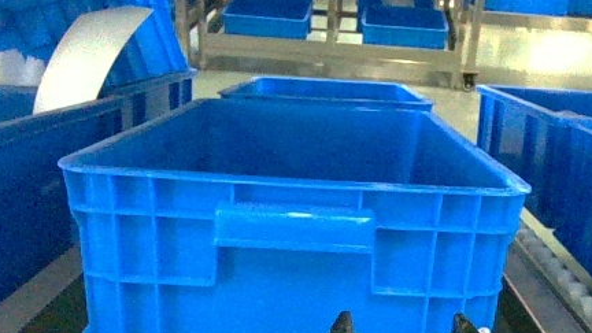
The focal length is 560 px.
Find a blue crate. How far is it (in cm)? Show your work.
Pixel: (224, 213)
Endpoints: (81, 237), (506, 250)
Size in the image = sqrt((506 - 81)**2 + (250 - 237)**2) = 425 px
True size ~ 27.9 cm
Depth = focal length * true size / size in the image = 560 * 27.9 / 425 = 36.8 cm
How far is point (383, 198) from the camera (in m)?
0.344
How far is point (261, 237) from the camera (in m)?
0.338
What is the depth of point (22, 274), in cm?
50.3
